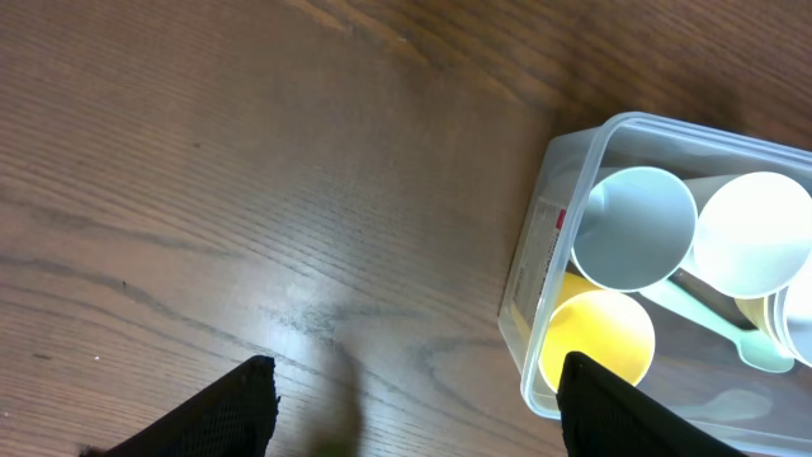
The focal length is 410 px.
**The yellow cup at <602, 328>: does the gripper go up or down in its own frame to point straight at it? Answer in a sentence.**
To aim directly at the yellow cup at <602, 328>, the end effector must shift, in its own frame, down.

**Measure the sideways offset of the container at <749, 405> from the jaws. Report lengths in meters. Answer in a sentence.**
The lateral shift required before the jaws line up with the container at <749, 405> is 0.318 meters to the right.

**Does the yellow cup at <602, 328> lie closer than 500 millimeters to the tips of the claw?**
Yep.

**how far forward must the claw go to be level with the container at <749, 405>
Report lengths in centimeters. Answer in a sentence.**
The remaining forward travel before the fingers are even with the container at <749, 405> is 20.1 centimeters.

